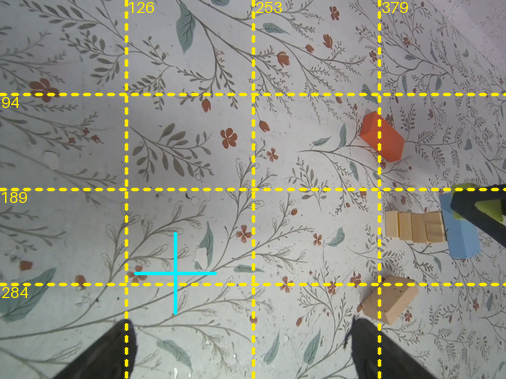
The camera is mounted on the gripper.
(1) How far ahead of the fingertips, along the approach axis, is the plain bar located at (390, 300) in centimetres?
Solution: Approx. 11.0 cm.
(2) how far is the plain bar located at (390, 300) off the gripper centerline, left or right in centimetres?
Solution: Right: 15.3 cm.
